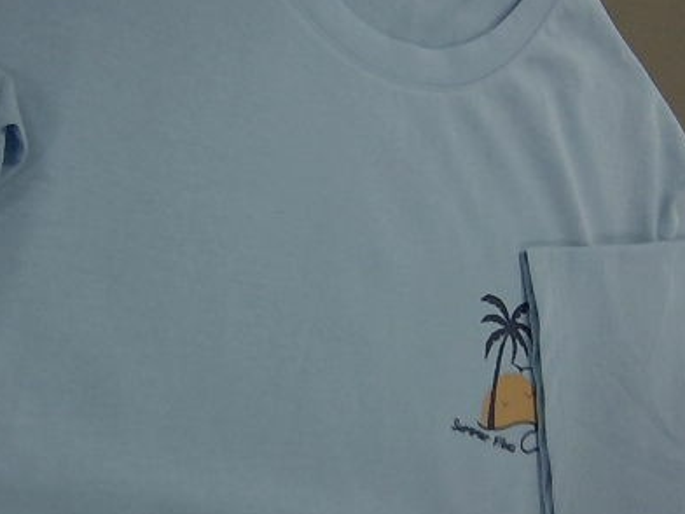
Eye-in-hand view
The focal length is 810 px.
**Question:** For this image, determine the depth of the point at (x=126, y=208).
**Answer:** I'd estimate 0.259 m.

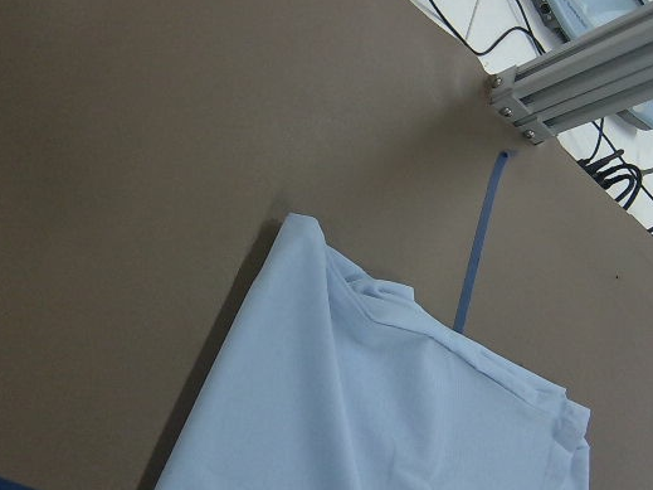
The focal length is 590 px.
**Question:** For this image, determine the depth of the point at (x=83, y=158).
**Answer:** I'd estimate 0.290 m.

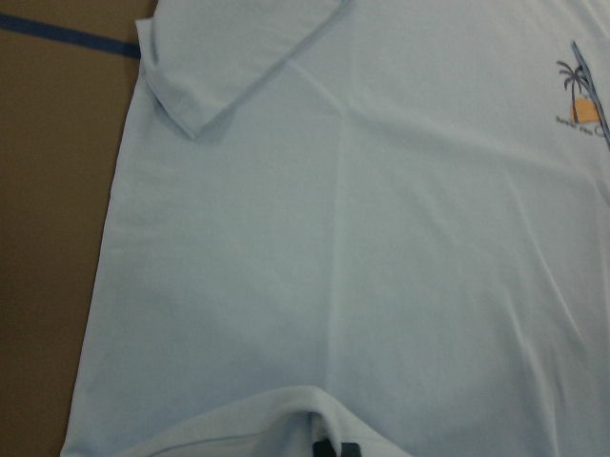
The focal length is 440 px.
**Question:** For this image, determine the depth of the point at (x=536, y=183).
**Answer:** I'd estimate 0.360 m.

